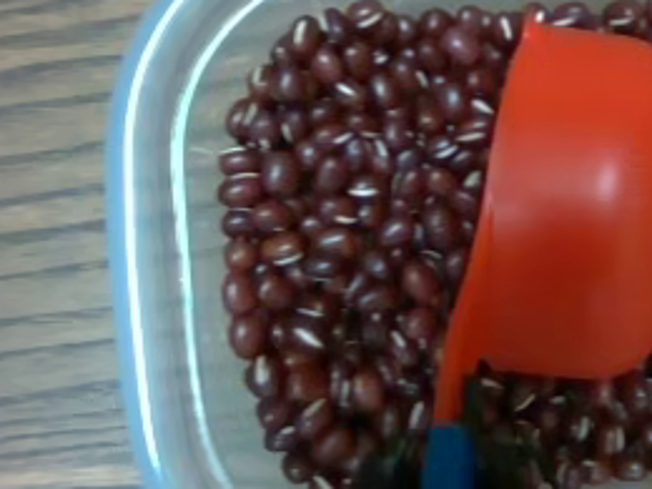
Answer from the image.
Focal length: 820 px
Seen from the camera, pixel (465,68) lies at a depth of 144mm.
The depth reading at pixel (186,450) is 124mm.
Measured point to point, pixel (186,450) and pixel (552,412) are 66mm apart.
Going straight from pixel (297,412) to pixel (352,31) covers 67mm.
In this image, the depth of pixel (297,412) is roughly 144mm.
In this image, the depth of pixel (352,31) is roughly 144mm.
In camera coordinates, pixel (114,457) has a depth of 199mm.
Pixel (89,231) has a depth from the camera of 201mm.
